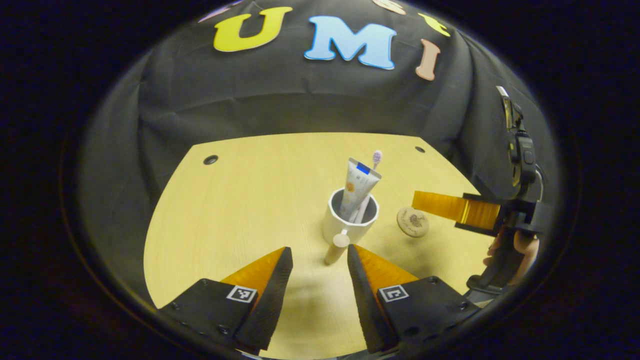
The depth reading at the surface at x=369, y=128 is 82 centimeters.
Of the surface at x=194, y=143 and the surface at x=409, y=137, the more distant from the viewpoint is the surface at x=409, y=137.
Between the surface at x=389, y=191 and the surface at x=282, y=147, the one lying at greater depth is the surface at x=282, y=147.
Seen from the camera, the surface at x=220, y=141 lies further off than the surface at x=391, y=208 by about 21 centimeters.
